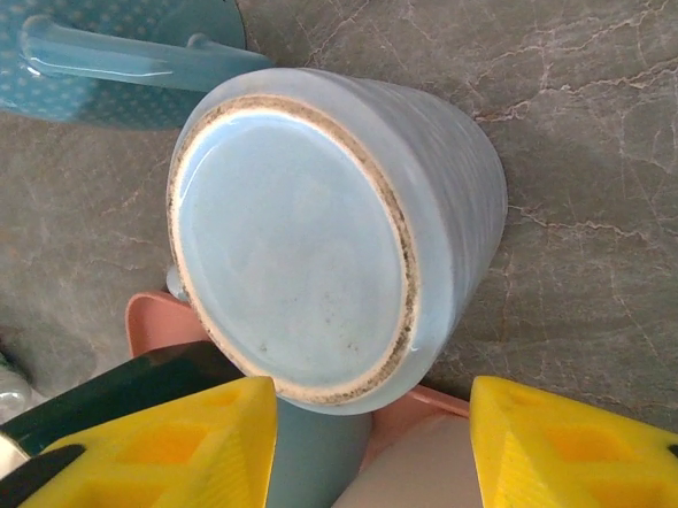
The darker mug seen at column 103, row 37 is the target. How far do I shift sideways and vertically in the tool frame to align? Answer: left: 95 millimetres, up: 64 millimetres
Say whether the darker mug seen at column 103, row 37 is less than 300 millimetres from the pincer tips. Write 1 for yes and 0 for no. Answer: 1
